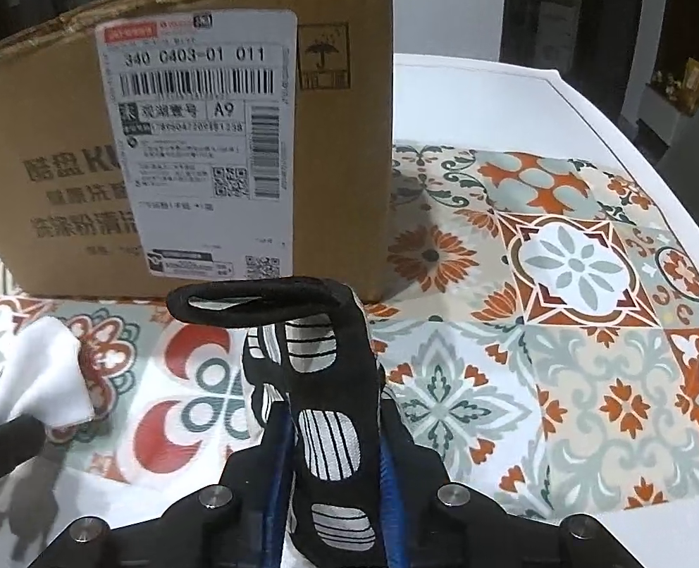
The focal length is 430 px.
Pixel (192, 548) — depth?
1: 14.1cm
2: 9.1cm
3: 5.9cm
3: 5.9cm
Pixel (615, 214) — depth?
1: 48.8cm
2: 27.2cm
2: 27.2cm
Pixel (424, 157) — depth?
1: 32.6cm
2: 51.7cm
1: 32.6cm
Pixel (523, 112) — depth?
1: 23.3cm
2: 40.6cm
3: 70.7cm
4: 123.2cm
2: 40.6cm
Pixel (621, 146) — depth?
1: 7.7cm
2: 16.4cm
3: 35.1cm
4: 3.6cm
3: 35.1cm
Pixel (535, 131) — depth?
1: 18.1cm
2: 37.2cm
2: 37.2cm
Given 10cm, is pixel (632, 258) nearer the camera than that?
1: Yes
2: No
2: No
